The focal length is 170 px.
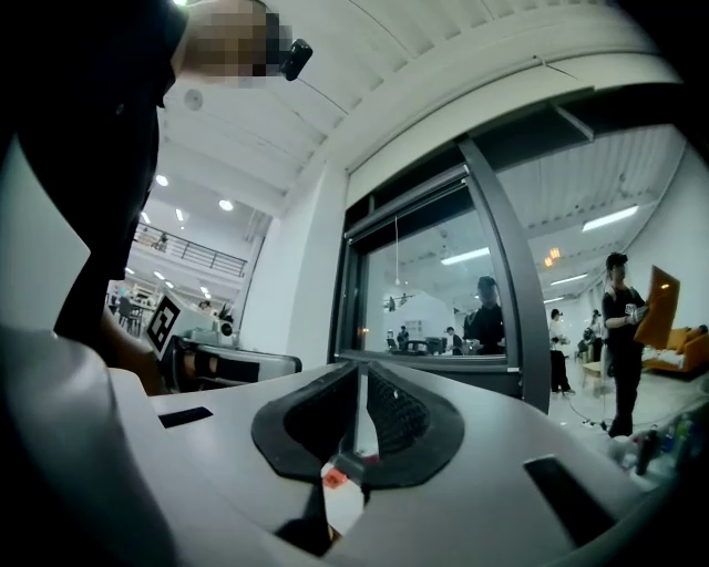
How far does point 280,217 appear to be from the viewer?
2115mm

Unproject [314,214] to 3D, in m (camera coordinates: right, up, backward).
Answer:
(-0.324, 0.462, -1.058)

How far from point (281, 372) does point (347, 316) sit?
34.81 inches

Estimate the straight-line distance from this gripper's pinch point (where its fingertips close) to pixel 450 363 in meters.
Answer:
0.540

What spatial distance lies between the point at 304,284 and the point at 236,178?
1.988 metres

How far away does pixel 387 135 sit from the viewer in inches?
41.49

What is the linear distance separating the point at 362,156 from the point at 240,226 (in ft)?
22.071

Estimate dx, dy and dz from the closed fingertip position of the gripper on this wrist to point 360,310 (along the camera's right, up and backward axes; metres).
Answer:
(-0.003, -0.129, -0.972)

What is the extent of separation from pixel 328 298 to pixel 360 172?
42.18 inches

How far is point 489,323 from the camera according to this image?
0.517 metres

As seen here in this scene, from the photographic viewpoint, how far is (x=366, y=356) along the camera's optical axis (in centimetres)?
76.9

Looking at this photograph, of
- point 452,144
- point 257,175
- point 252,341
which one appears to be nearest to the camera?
point 452,144

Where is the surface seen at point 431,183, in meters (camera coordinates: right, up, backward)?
(0.351, 0.505, -0.741)

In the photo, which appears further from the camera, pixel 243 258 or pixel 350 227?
pixel 243 258

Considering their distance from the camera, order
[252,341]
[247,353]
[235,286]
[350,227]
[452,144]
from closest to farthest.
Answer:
1. [247,353]
2. [452,144]
3. [350,227]
4. [252,341]
5. [235,286]

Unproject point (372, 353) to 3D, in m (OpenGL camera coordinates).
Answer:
(0.050, -0.338, -0.757)

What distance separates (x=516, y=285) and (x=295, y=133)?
2106 millimetres

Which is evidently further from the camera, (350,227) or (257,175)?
(257,175)

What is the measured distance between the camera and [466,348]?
552 mm

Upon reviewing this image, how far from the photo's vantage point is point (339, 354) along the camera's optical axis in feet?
2.947

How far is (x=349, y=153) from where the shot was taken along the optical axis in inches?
49.49

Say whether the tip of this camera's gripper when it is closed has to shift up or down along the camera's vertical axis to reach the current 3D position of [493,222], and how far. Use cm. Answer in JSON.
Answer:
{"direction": "up", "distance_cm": 27.0}

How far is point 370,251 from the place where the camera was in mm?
1208

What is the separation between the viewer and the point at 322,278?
3.305 feet

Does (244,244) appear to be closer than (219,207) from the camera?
No

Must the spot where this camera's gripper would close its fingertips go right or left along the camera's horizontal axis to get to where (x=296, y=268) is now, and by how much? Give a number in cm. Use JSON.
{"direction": "left", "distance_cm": 39.0}

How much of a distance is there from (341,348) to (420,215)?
86.1 centimetres
